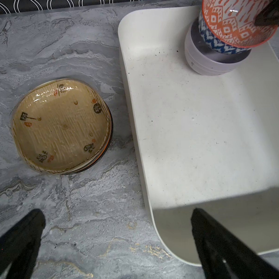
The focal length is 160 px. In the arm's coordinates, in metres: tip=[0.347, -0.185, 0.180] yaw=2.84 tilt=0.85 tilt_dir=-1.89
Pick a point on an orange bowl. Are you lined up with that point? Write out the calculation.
Orange bowl: at (233, 26)
Going straight down, the gripper lands at: (115, 206)
Error right in the image ≈ 0.200 m
Error up in the image ≈ 0.262 m
Image right, in the arm's axes = (cos(yaw), sin(yaw)) = (cos(2.84), sin(2.84)) = (-0.955, 0.297)
Image up, in the arm's axes = (-sin(yaw), cos(yaw)) = (-0.297, -0.955)
Move = error right × image right + error up × image up = 0.200 × (-0.955, 0.297) + 0.262 × (-0.297, -0.955) = (-0.269, -0.191) m
Goal = tip + move = (0.347, -0.185) + (-0.269, -0.191) = (0.078, -0.376) m
Length of the move = √((-0.269)² + (-0.191)²) = 0.330 m
Lined up (within 0.02 m)? 0.330 ≥ 0.02, so no
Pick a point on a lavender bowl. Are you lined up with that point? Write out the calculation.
Lavender bowl: at (210, 63)
Going straight down, the gripper lands at: (115, 206)
Error right in the image ≈ 0.161 m
Error up in the image ≈ 0.208 m
Image right, in the arm's axes = (cos(yaw), sin(yaw)) = (cos(2.84), sin(2.84)) = (-0.955, 0.297)
Image up, in the arm's axes = (-sin(yaw), cos(yaw)) = (-0.297, -0.955)
Move = error right × image right + error up × image up = 0.161 × (-0.955, 0.297) + 0.208 × (-0.297, -0.955) = (-0.216, -0.151) m
Goal = tip + move = (0.347, -0.185) + (-0.216, -0.151) = (0.131, -0.336) m
Length of the move = √((-0.216)² + (-0.151)²) = 0.264 m
Lined up (within 0.02 m)? 0.264 ≥ 0.02, so no
